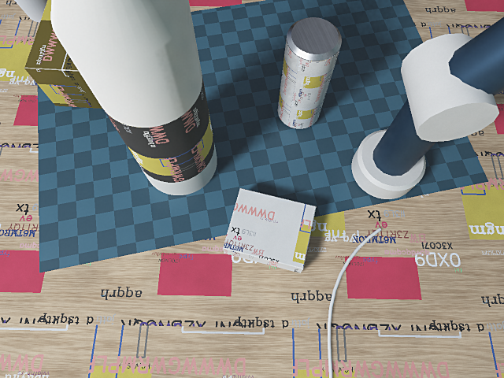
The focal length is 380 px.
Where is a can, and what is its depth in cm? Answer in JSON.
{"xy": [307, 70], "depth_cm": 37.2}
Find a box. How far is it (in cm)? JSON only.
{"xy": [270, 230], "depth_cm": 40.4}
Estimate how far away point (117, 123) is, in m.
0.31
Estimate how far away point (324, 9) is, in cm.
55.2
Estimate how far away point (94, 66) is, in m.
0.24
